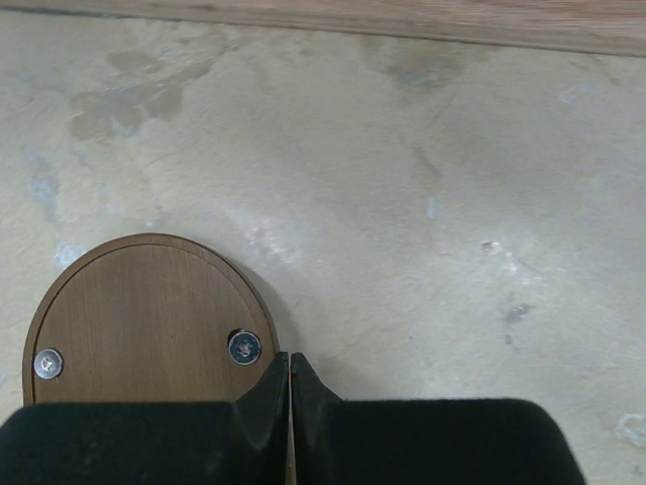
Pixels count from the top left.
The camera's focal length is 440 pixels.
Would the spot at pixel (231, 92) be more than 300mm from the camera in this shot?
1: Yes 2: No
2
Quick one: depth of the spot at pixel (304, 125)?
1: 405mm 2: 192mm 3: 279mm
2
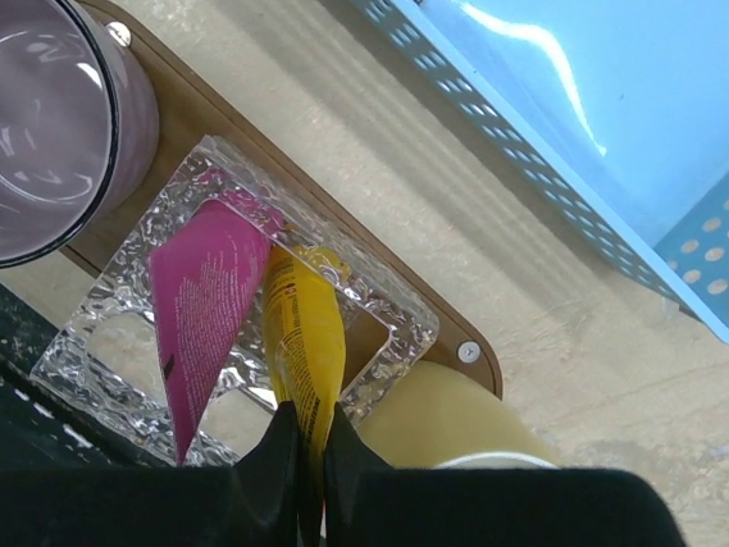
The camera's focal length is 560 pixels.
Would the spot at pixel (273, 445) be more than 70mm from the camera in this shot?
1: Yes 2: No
1
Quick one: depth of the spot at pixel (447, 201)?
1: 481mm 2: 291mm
2
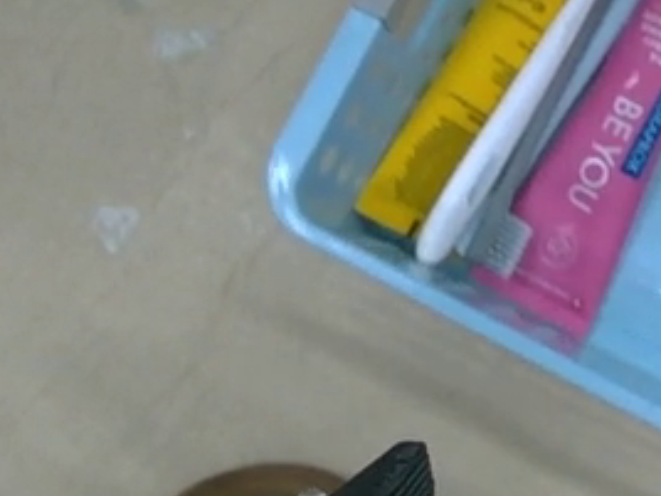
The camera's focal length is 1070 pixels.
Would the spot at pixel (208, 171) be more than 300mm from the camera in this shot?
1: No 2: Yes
2
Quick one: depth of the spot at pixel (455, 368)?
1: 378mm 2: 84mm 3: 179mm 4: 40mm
1
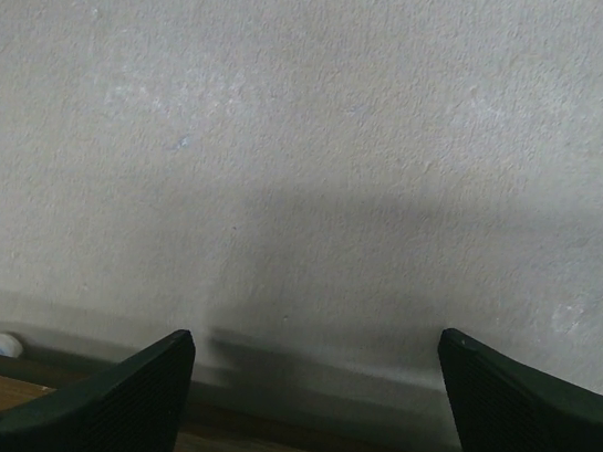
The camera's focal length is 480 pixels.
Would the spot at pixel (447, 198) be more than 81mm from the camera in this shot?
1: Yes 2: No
1
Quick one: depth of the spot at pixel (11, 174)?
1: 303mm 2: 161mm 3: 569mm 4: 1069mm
2
